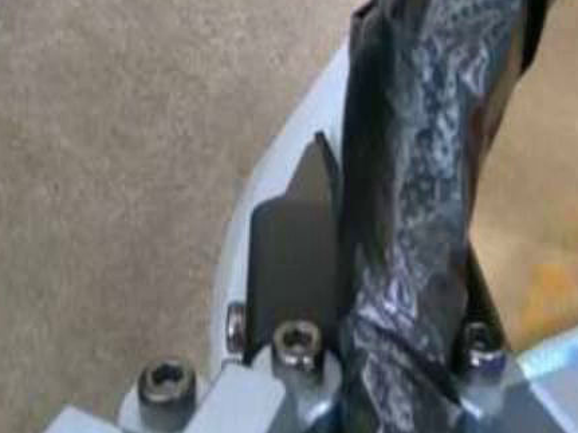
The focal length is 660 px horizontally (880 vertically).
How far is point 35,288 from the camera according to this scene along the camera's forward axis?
1.298 ft

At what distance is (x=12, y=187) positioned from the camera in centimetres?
40.0

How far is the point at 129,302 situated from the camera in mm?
412

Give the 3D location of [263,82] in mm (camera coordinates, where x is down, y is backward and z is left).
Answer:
(-72, -464, 18)

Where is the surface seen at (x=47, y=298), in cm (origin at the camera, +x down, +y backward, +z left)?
(3.7, -39.8, 14.7)

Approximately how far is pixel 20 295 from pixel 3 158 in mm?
65

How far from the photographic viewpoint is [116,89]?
43.0 cm

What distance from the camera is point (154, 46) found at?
0.443 meters

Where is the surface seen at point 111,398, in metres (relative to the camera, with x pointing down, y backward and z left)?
(0.083, -0.400, 0.108)

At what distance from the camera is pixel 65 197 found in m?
0.409

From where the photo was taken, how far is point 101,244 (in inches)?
16.22

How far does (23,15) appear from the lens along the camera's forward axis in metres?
0.417

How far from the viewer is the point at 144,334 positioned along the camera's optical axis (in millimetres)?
412
